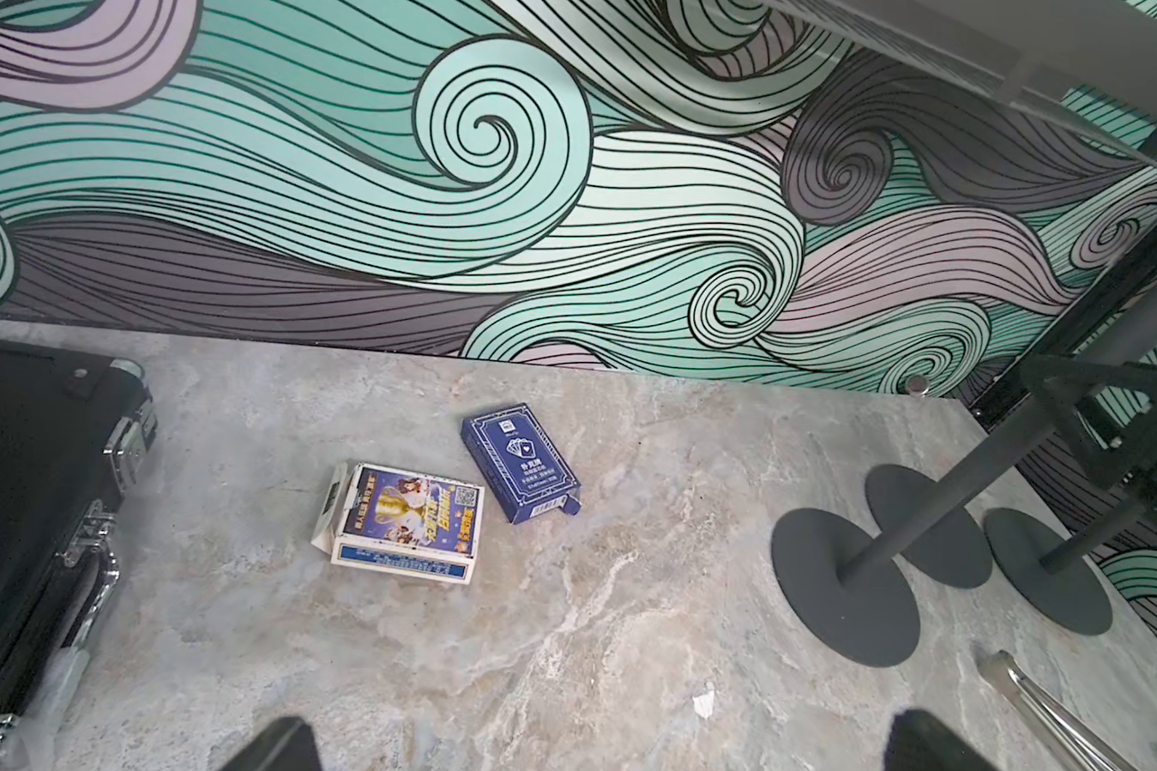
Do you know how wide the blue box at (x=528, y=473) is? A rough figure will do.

6cm

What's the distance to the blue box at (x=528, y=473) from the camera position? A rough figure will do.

45cm

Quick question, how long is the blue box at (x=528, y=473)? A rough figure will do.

9cm

